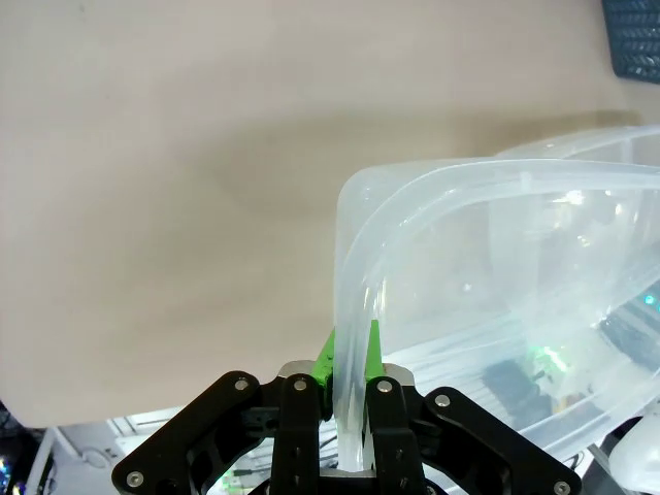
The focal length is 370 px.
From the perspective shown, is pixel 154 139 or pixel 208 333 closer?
pixel 154 139

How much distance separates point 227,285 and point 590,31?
0.524m

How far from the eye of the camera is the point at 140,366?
364mm

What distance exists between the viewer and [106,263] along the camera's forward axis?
314 mm

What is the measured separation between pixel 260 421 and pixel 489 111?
1.172 ft

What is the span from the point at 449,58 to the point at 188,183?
26.7cm

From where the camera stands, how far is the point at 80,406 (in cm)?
36.7

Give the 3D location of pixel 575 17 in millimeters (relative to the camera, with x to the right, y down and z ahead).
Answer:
(297, -285, 314)

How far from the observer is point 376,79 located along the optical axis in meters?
0.307

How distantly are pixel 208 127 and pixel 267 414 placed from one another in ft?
0.846

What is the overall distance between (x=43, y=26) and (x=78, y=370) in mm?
365

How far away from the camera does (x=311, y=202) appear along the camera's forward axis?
1.109 feet

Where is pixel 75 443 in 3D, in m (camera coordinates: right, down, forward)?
(-1.287, 0.968, 1.402)

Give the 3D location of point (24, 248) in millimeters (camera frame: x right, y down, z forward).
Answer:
(-306, -5, 285)

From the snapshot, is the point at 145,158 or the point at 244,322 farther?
the point at 244,322

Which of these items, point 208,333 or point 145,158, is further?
point 208,333

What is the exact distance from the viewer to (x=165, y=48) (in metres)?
0.258

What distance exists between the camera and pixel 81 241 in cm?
30.0

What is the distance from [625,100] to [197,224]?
1.858 feet

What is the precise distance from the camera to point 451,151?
0.347 m

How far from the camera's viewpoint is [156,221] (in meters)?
0.312
